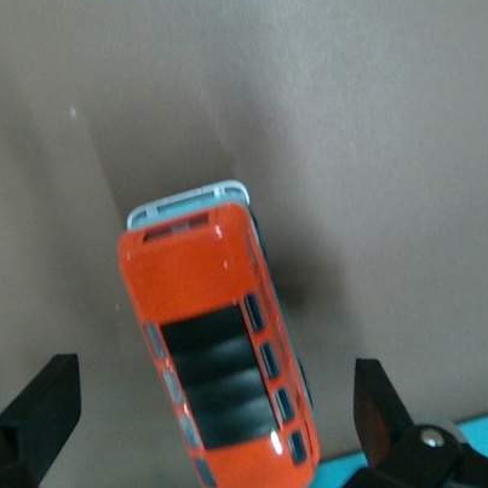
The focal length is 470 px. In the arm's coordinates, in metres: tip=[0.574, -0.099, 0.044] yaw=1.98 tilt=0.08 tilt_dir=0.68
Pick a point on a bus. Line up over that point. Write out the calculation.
Bus: pixel (217, 344)
Going straight down, the gripper lands at: (221, 369)
Offset right in the image ~ -0.001 m
Offset up in the image ~ 0.013 m
Image right, in the arm's axes = (cos(yaw), sin(yaw)) = (cos(1.98), sin(1.98)) = (-0.398, 0.917)
Image up, in the arm's axes = (-sin(yaw), cos(yaw)) = (-0.917, -0.398)
Move = offset right * image right + offset up * image up = -0.001 * (-0.398, 0.917) + 0.013 * (-0.917, -0.398) = (-0.012, -0.006) m
Target = tip + move = (0.574, -0.099) + (-0.012, -0.006) = (0.562, -0.105) m
Length of the move = sqrt((-0.012)**2 + (-0.006)**2) = 0.013 m
Lined up before the move (within 0.02 m)? 0.013 < 0.02, so yes
